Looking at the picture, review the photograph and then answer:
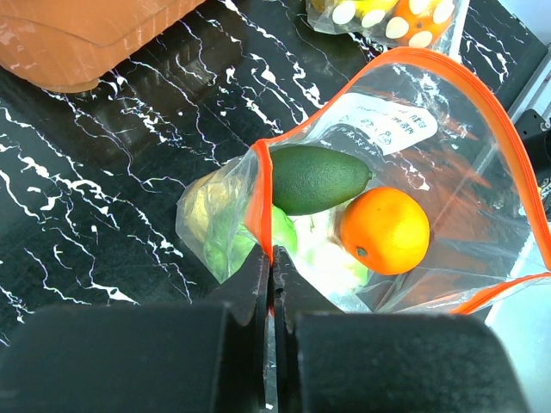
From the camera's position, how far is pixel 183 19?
0.41 metres

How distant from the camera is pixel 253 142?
0.40 metres

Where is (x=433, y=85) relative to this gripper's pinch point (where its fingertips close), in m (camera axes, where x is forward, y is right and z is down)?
(0.025, 0.084, -0.084)

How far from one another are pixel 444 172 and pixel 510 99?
0.42 m

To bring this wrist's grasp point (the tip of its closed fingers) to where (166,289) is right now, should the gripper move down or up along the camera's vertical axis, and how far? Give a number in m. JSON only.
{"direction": "down", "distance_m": 0.062}

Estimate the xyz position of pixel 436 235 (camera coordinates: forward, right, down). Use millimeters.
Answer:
(268, 128, 21)

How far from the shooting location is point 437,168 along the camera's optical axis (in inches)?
9.11

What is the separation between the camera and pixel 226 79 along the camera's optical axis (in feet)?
1.32

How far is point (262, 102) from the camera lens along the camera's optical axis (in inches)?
16.16

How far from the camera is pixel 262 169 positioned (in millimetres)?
122

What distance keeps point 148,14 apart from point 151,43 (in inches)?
2.77

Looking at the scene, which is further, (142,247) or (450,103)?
(142,247)

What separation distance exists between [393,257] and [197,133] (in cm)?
25.0

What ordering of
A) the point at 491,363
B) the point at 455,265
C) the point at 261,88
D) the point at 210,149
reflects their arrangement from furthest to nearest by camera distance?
the point at 261,88 > the point at 210,149 > the point at 455,265 > the point at 491,363

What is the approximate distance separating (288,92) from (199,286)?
0.848 feet

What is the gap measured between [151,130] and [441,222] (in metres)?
0.30

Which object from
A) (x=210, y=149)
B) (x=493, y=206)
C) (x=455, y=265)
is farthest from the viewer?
(x=210, y=149)

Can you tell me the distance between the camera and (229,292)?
92 mm

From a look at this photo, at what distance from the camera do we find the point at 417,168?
0.24m

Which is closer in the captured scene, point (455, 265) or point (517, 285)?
point (517, 285)

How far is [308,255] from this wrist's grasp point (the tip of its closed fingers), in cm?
15.6

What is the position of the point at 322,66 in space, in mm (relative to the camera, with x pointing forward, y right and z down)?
(444, 61, -190)

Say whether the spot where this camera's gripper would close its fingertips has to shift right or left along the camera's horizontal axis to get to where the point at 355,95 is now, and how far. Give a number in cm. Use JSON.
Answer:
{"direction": "right", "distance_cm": 4.5}

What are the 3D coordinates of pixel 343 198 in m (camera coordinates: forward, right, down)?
(0.265, 0.052, -0.009)

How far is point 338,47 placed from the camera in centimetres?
45.8

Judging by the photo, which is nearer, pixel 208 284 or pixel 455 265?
pixel 455 265

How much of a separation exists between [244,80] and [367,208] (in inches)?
9.41
